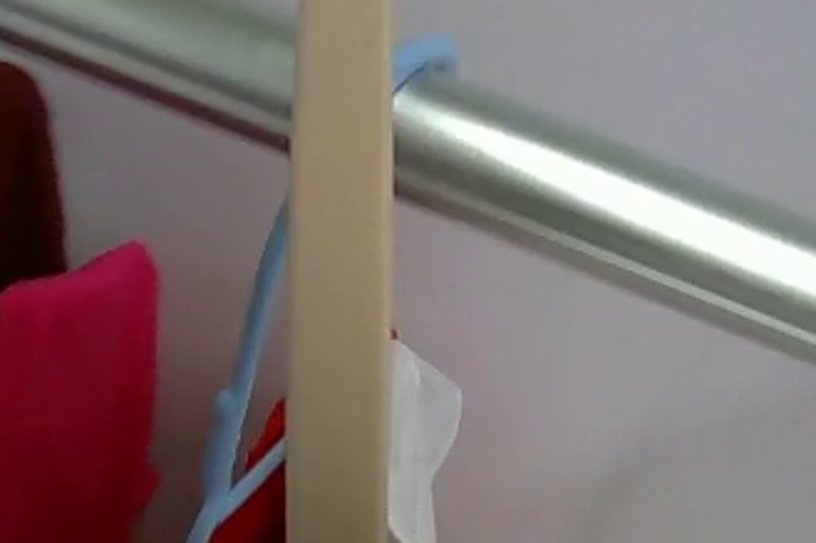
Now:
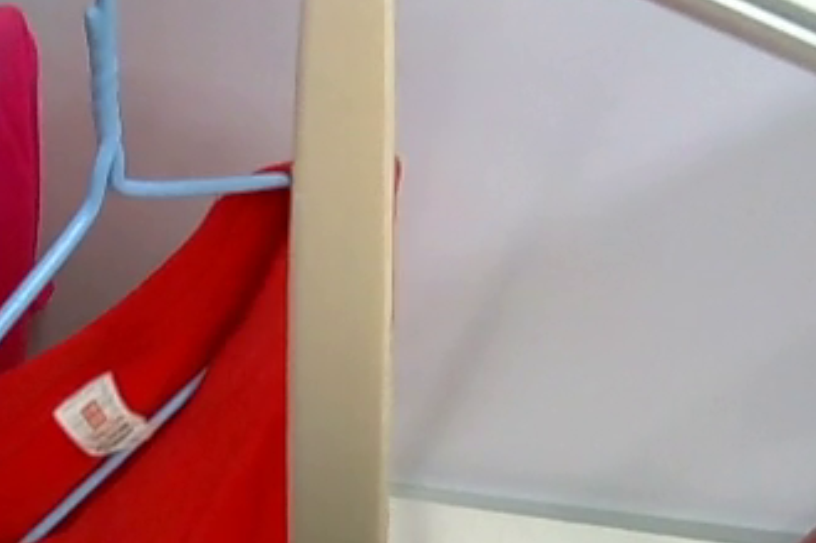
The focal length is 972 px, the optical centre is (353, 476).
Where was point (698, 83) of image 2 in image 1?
out of view
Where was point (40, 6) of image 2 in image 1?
[159, 221]
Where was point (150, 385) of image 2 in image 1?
out of view
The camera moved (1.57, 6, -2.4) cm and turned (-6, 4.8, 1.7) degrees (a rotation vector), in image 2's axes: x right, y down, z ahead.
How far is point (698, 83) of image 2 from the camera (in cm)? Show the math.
In image 1: out of view, so can't triangulate
Depth by eye ~ 52.0 cm
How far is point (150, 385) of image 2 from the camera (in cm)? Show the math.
In image 1: out of view, so can't triangulate
Depth by eye ~ 32.2 cm
